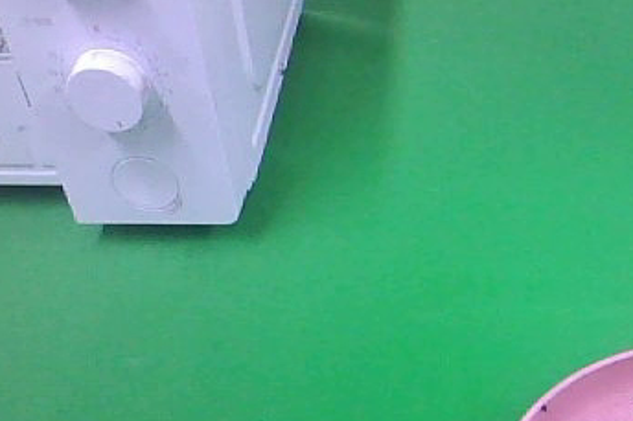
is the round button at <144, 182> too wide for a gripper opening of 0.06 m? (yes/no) no
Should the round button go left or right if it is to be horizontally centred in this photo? right
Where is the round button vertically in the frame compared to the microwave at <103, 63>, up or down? down
